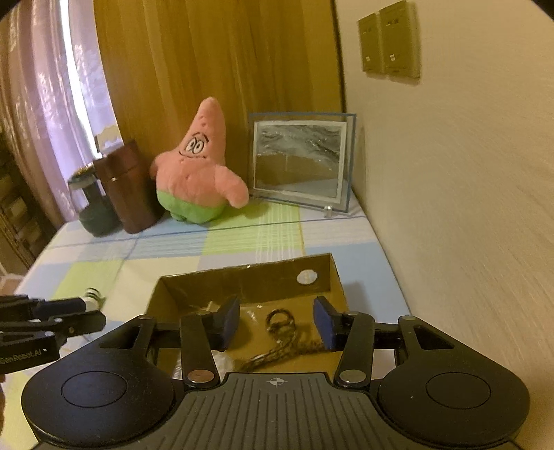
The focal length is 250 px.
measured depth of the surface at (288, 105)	0.47 metres
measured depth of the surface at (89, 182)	0.48 metres
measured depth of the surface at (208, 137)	0.45 metres
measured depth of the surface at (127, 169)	0.46 metres
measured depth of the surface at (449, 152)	0.17 metres
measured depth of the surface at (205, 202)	0.46 metres
